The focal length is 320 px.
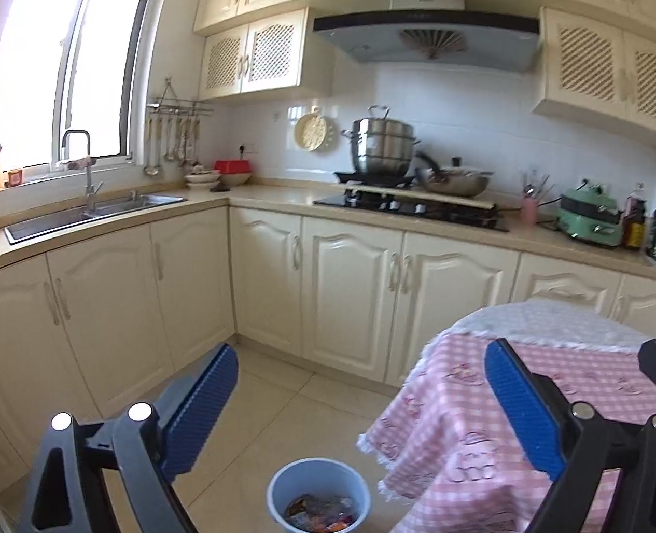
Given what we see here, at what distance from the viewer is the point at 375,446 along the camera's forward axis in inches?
22.94

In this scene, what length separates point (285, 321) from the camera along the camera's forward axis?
4.778 ft

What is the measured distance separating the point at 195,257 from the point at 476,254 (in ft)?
3.629

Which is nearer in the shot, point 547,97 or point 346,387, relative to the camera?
point 547,97

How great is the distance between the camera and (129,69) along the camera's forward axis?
1.277 metres

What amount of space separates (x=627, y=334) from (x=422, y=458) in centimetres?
54.0

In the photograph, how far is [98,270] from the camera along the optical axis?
87.0cm

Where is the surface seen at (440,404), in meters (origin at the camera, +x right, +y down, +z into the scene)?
(0.146, 0.185, 0.379)

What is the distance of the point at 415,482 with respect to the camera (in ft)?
1.491

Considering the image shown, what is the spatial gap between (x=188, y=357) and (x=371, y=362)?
834 millimetres

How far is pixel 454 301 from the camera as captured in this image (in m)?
1.058

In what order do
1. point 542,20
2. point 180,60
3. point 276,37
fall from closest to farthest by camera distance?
point 542,20, point 276,37, point 180,60

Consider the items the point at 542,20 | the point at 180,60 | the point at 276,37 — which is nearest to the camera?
the point at 542,20

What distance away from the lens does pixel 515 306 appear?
0.627 m

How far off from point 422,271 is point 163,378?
116.6 centimetres

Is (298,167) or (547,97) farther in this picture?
(298,167)

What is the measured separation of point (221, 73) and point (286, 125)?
53.1 centimetres

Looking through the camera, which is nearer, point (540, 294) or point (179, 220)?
point (540, 294)

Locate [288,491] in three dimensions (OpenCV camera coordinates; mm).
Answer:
(-127, 622, 720)

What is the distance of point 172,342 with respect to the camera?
1.249 meters

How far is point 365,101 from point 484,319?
1.398 meters

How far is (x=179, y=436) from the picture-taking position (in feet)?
0.255

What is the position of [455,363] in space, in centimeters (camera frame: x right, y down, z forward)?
(19.2, 15.1, 44.5)
